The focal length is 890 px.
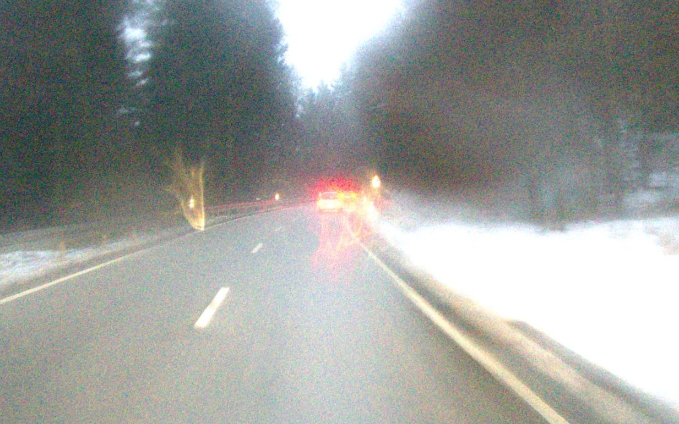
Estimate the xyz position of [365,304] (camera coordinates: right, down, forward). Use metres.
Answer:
(0.36, 1.21, 12.26)

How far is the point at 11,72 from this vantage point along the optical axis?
27.9 m

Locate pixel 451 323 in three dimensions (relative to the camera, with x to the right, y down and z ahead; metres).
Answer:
(1.32, 1.26, 10.65)

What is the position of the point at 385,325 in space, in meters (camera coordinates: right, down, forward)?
(0.53, 1.25, 10.33)

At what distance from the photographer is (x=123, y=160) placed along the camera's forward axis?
4297 cm

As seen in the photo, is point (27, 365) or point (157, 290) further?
point (157, 290)

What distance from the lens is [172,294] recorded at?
1333 cm

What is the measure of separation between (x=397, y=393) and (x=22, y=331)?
467 centimetres

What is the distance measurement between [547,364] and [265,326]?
10.7 feet

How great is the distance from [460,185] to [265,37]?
85.2 ft

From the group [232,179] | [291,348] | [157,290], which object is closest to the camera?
[291,348]

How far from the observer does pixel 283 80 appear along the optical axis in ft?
202

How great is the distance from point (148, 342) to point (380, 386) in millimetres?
2868

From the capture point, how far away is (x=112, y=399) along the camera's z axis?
6.57 meters

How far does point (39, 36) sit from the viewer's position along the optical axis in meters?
28.2

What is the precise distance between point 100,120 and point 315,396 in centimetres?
3380

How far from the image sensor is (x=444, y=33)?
3436 centimetres

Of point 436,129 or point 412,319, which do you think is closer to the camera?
point 412,319

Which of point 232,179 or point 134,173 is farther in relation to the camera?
point 232,179

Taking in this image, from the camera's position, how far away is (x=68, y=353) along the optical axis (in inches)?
327

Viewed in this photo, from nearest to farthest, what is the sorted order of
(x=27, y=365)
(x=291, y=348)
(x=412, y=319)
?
(x=27, y=365)
(x=291, y=348)
(x=412, y=319)

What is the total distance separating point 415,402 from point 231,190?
2233 inches

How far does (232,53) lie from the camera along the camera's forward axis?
63266mm
